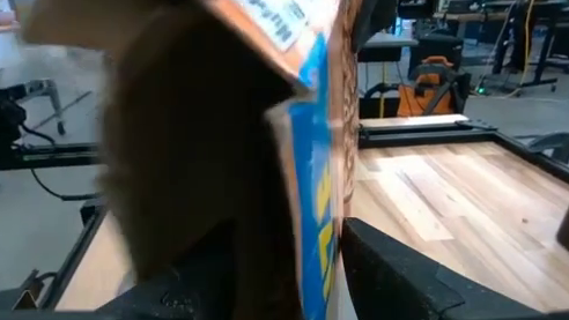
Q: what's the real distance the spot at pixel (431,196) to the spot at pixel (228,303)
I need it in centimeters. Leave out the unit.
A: 55.4
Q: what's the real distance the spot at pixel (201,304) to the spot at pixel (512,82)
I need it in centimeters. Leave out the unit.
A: 471.3
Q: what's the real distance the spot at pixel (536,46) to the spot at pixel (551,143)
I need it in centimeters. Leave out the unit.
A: 425.5
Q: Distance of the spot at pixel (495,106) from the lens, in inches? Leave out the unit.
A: 141.3
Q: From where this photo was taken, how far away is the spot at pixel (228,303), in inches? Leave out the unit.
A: 3.3
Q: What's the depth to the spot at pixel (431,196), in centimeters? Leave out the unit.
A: 58.5
